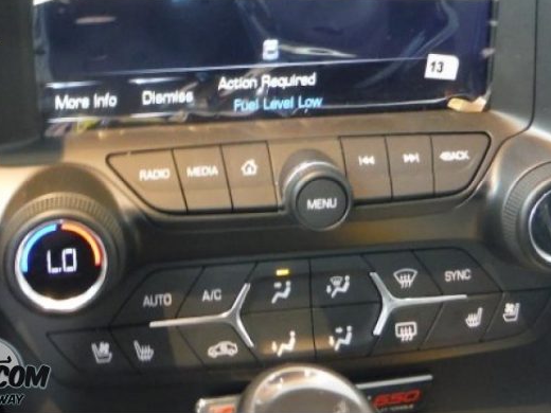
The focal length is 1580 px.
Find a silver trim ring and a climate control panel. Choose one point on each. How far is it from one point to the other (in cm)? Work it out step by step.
Silver trim ring: pixel (53, 301), depth ≈ 57.4 cm
Climate control panel: pixel (303, 311), depth ≈ 62.4 cm
Offset in the image plane ≈ 9.2 cm
Depth offset = 62.4 − 57.4 = 5.0 cm
Distance = √(offset in the image plane² + depth offset²) = √(9.2² + 5.0²) = 10.5 cm
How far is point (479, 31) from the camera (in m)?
0.63
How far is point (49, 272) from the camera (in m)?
0.57
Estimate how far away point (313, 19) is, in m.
0.61
